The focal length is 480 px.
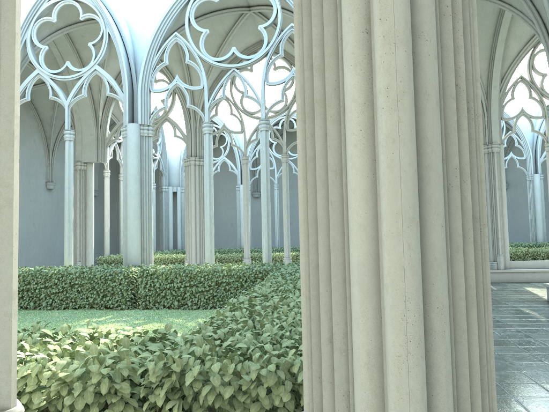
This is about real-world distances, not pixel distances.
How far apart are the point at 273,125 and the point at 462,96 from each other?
937 inches

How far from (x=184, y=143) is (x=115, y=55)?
1000cm

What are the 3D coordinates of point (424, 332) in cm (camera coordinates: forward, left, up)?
(158, -50, -42)

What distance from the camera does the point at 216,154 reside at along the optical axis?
28437 mm

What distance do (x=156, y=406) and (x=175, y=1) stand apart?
33.6 feet

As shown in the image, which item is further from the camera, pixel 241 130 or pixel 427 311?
pixel 241 130

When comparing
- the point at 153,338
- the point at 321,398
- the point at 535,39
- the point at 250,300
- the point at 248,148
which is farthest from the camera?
the point at 248,148

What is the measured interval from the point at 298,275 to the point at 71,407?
4.70 metres

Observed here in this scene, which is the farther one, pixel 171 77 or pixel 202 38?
pixel 171 77

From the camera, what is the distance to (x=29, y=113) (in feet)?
65.0

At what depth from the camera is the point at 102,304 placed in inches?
385

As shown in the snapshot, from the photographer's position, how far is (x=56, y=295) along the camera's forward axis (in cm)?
979

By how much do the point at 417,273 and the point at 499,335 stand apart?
6190 mm

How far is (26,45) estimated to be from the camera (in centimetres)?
1140

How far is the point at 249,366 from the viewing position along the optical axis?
7.44 feet

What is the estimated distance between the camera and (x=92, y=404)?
2.28 metres

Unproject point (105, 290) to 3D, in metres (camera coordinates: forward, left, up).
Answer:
(9.66, 3.44, -1.71)

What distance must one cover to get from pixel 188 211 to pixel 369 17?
1402 centimetres

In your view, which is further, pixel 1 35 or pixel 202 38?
pixel 202 38

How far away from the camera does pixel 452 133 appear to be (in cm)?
171

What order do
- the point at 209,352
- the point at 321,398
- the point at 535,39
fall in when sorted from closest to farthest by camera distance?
1. the point at 321,398
2. the point at 209,352
3. the point at 535,39

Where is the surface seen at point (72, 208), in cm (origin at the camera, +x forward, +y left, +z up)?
(1099, 468, -7)

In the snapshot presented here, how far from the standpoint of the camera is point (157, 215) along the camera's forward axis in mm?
28653
